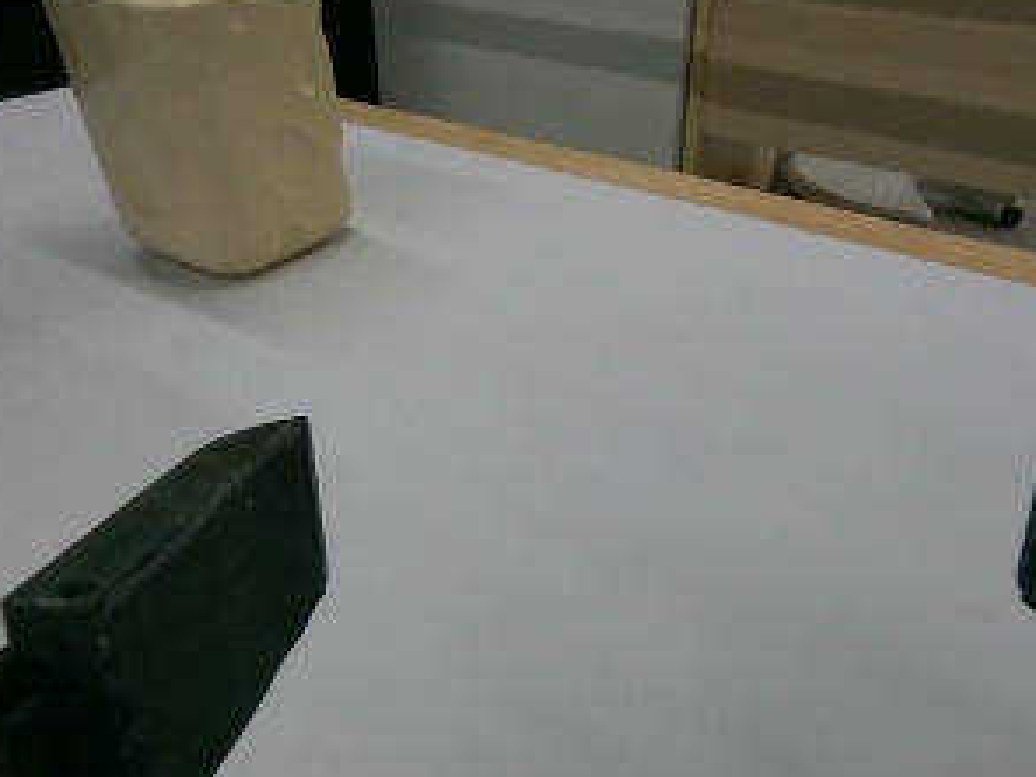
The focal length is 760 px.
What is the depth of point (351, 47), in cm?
146.1
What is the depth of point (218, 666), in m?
0.07
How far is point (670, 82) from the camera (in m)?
1.45
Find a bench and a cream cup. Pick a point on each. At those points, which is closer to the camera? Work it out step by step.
Bench: at (652, 467), depth: about 24.2 cm
Cream cup: at (204, 120), depth: about 28.4 cm
Compare the depths: 24.2 < 28.4
Answer: bench
